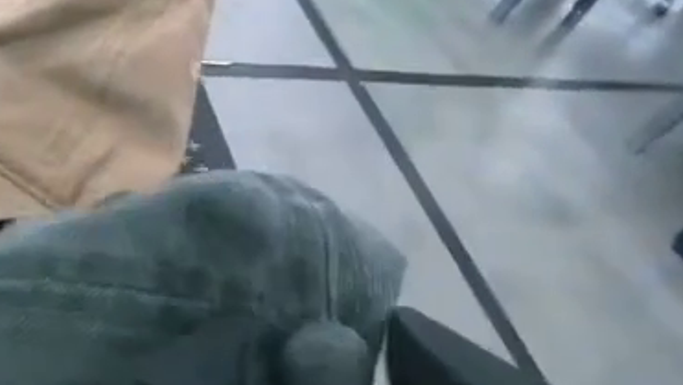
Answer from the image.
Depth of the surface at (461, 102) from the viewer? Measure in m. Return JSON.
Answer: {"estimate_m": 2.64}
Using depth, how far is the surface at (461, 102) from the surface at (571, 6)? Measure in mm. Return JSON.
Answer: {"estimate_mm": 1594}
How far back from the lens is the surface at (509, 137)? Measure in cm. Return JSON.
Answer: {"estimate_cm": 265}
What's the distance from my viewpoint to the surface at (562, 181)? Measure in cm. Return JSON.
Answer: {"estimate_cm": 262}
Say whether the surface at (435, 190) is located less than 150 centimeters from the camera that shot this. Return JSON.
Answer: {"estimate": false}
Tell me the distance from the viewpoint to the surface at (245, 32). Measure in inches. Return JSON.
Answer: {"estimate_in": 86}
